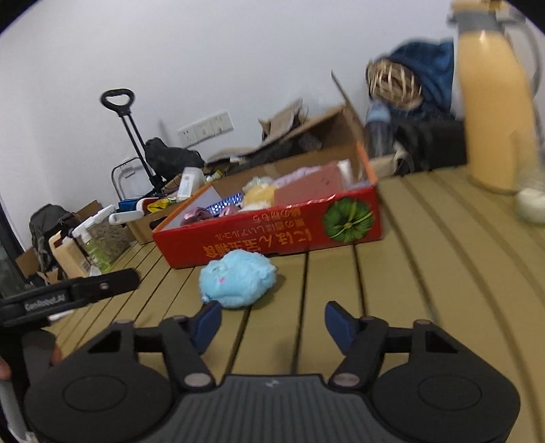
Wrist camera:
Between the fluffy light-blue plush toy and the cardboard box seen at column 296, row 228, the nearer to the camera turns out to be the fluffy light-blue plush toy.
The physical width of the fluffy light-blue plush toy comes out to 8.4cm.
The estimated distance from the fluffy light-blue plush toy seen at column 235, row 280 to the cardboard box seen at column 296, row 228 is 9.4cm.
